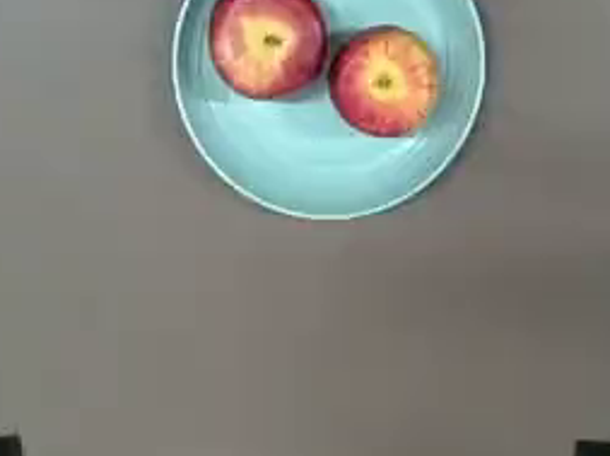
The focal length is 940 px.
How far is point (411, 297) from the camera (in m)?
0.642
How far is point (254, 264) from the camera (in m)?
0.636
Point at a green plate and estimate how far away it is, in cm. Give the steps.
Pixel: (288, 155)
Endpoints: (174, 62), (483, 62)
Size in the image = 483 − 174 = 309 px
Actual size ≈ 19.8 cm
Distance = focal length × actual size / size in the image = 940 × 19.8 / 309 = 60.2 cm
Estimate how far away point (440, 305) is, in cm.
64.3
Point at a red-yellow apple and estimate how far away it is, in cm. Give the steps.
Pixel: (266, 22)
Endpoints: (210, 38), (326, 38)
Size in the image = 326 − 210 = 116 px
Actual size ≈ 6.7 cm
Distance = focal length × actual size / size in the image = 940 × 6.7 / 116 = 54.3 cm
